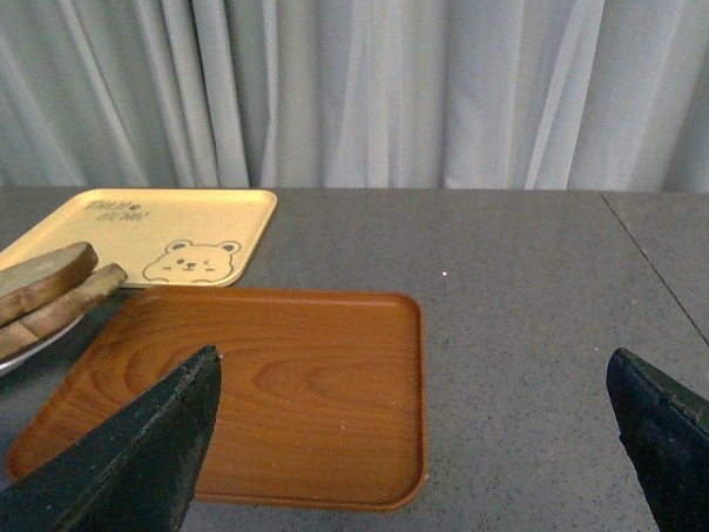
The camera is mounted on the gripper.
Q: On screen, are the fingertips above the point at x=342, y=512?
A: yes
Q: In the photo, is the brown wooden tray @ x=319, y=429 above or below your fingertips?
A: below
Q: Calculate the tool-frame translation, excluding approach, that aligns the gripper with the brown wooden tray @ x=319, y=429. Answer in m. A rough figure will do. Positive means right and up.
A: -0.05, -0.23
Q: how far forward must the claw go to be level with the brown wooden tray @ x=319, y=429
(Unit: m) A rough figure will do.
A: 0.17
